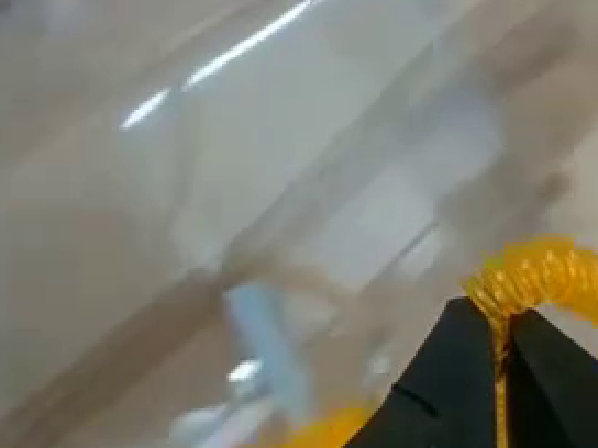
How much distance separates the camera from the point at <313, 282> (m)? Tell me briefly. The point at <313, 282> lies at roughly 0.193m from the camera.
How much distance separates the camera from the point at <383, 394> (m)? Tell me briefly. The point at <383, 394> lies at roughly 0.197m from the camera.
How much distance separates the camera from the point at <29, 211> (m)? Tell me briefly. The point at <29, 211> lies at roughly 0.175m from the camera.
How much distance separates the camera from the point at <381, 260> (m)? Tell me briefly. The point at <381, 260> lies at roughly 0.199m from the camera.
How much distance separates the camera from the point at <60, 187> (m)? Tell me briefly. The point at <60, 187> lies at roughly 0.177m from the camera.
